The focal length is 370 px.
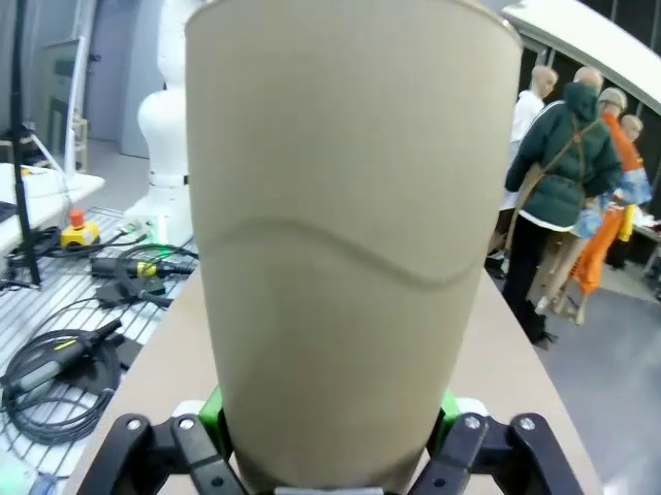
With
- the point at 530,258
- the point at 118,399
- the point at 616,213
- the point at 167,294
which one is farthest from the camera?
the point at 616,213

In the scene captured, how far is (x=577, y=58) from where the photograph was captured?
3.027m

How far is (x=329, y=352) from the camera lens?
69 millimetres

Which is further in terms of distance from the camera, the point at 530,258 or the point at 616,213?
the point at 616,213

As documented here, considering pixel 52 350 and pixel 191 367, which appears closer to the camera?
pixel 191 367

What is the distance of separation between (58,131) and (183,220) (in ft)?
1.420

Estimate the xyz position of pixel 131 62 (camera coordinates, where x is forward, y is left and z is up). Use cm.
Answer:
(317.5, 211.8, 209.3)

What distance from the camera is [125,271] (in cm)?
69.8

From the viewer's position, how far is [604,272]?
375.3cm

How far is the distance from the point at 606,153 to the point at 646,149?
3.371m

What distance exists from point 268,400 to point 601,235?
9.491 ft

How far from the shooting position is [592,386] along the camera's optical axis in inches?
73.05

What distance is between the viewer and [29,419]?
379mm

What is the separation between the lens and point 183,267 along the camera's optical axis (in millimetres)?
795

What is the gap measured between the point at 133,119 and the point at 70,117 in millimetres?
3422

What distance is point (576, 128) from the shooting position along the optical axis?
148.7 centimetres

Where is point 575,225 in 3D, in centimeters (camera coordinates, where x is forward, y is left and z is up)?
(183.9, -140.4, 20.1)

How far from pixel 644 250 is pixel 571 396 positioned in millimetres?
3953

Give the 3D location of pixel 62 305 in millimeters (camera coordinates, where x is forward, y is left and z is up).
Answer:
(606, 536, -91)

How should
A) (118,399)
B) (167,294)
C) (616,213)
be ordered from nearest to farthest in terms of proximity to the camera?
1. (118,399)
2. (167,294)
3. (616,213)

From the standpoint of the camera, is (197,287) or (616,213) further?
(616,213)

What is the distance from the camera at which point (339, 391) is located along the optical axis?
7.4 cm

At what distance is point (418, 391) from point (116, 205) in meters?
2.921
